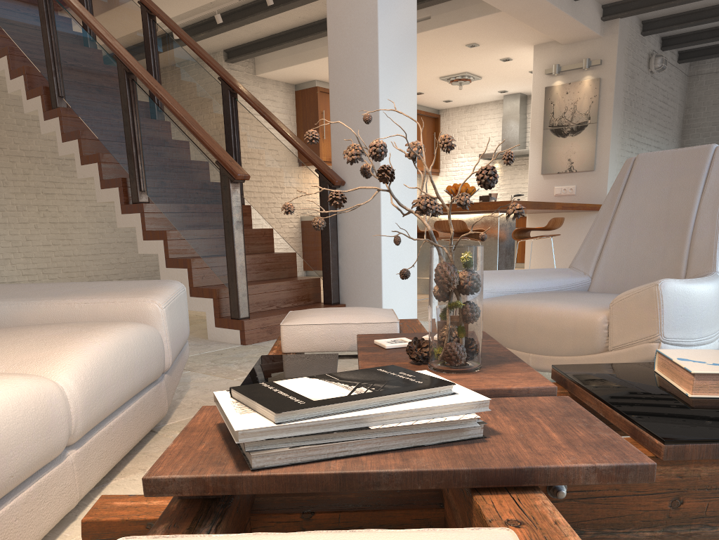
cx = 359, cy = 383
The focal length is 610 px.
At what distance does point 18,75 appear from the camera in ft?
16.6

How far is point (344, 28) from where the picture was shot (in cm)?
414

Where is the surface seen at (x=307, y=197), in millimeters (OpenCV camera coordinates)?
(-392, -1394, 4586)

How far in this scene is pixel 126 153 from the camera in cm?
434

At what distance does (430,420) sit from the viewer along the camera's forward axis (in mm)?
910

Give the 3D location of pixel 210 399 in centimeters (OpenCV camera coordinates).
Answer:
(-65, 7, 267)

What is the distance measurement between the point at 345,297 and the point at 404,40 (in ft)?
5.93

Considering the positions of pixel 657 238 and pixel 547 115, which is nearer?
pixel 657 238

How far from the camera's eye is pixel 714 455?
105 centimetres

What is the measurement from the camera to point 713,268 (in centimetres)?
230

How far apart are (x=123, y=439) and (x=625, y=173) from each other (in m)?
2.35

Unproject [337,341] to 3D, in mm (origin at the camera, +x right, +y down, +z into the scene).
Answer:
(-75, -144, 2064)

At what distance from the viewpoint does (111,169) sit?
15.2 feet

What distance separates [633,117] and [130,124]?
6.19 metres

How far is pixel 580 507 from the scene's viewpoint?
3.58ft

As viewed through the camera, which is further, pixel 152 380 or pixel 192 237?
pixel 192 237

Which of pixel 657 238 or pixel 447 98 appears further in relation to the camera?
pixel 447 98

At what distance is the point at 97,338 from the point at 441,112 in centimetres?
1101

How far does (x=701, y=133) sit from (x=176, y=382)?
9872 millimetres

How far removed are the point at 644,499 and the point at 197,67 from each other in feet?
17.1

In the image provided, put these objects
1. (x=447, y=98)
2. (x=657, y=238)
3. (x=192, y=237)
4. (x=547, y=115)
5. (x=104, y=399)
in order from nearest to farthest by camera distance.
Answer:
(x=104, y=399)
(x=657, y=238)
(x=192, y=237)
(x=547, y=115)
(x=447, y=98)

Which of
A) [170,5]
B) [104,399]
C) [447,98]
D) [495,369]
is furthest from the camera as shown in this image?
[447,98]

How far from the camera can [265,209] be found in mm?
4887
